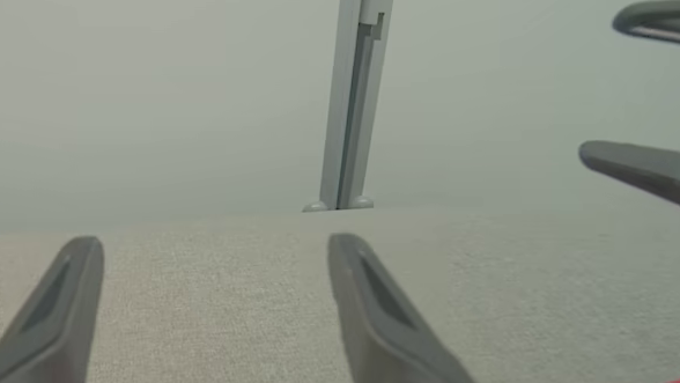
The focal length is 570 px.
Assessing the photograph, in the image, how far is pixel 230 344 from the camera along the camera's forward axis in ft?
1.019

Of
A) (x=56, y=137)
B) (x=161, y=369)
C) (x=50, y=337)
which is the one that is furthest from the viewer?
(x=56, y=137)

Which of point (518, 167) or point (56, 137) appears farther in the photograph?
point (518, 167)

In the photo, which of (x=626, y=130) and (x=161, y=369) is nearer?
(x=161, y=369)

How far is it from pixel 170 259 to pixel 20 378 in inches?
13.07

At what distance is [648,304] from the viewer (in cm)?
40.9

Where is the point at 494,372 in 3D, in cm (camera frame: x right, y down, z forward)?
(7.8, 9.4, 32.3)

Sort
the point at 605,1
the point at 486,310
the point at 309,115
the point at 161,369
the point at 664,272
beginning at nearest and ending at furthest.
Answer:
the point at 161,369, the point at 486,310, the point at 664,272, the point at 309,115, the point at 605,1

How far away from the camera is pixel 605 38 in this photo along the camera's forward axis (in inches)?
34.68

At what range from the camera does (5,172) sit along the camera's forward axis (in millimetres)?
631

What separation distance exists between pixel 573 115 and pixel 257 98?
0.484 metres

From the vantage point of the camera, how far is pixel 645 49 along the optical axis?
898 millimetres

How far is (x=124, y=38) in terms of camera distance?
63.1 centimetres

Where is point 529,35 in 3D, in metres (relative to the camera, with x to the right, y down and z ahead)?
(0.255, -0.215, 0.846)

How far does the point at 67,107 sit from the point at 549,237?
519 mm

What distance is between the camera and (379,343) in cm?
8.2

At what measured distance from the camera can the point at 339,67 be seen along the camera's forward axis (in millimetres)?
763

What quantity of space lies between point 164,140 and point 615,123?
67.7 centimetres

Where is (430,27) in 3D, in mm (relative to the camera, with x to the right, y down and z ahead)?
(118, -219, 795)

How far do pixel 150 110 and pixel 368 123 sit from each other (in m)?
0.304

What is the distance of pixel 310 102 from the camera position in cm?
76.4

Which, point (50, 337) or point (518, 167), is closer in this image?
point (50, 337)

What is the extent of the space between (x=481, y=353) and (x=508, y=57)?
0.604 metres
